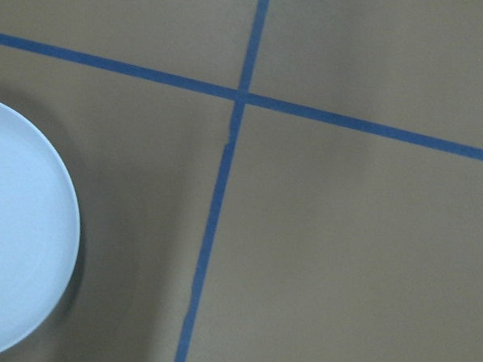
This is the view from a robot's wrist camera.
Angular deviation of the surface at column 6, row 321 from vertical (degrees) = 68
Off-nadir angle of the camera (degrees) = 4
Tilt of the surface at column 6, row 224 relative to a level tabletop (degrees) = 2
